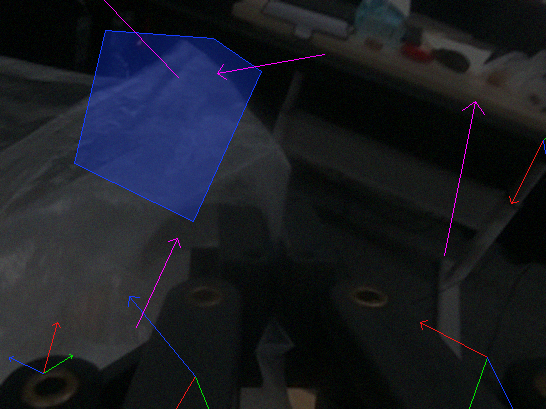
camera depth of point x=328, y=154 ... 1.59 m
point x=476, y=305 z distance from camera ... 1.62 m
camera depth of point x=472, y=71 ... 1.12 m
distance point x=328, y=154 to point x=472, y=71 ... 0.56 m
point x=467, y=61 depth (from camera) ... 1.08 m
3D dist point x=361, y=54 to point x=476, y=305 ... 1.03 m
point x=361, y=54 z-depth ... 0.98 m
